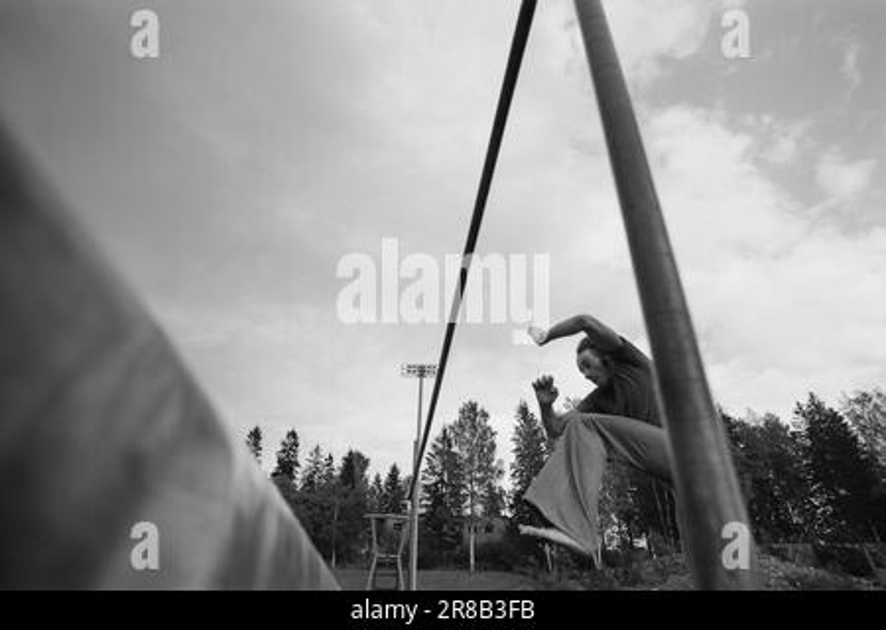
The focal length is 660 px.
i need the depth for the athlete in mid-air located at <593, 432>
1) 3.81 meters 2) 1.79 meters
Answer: 1
